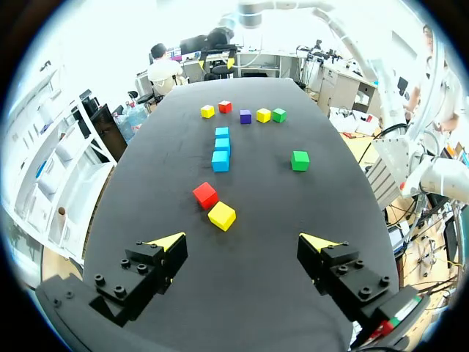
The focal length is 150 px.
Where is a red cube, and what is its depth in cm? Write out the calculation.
Pixel: (206, 194)
Opposite edges: (198, 201), (214, 190)
Size in the image = √((214 - 198)² + (201 - 190)²) = 19 px
Real size ≈ 3.2 cm
Depth = focal length × real size / size in the image = 150 × 3.2 / 19 = 25.3 cm
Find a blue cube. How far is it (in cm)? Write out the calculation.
Pixel: (220, 159)
Opposite edges: (220, 150), (220, 171)
Size in the image = 171 - 150 = 21 px
Real size ≈ 4.2 cm
Depth = focal length × real size / size in the image = 150 × 4.2 / 21 = 30.0 cm
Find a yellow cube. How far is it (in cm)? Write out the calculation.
Pixel: (222, 215)
Opposite edges: (215, 225), (228, 206)
Size in the image = √((228 - 215)² + (225 - 206)²) = 23 px
Real size ≈ 3.6 cm
Depth = focal length × real size / size in the image = 150 × 3.6 / 23 = 23.5 cm
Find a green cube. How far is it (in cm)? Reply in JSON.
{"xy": [300, 159], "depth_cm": 29.5}
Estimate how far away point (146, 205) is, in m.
0.27
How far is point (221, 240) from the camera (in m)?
0.23
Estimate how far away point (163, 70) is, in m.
1.44
